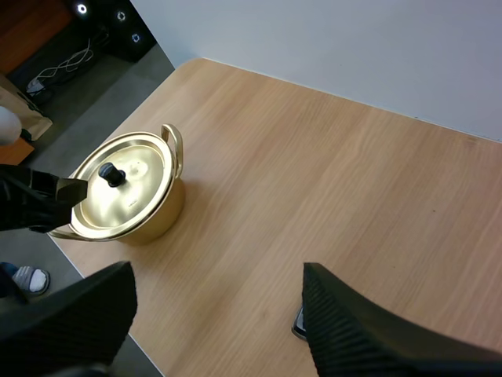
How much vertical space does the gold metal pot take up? 103 millimeters
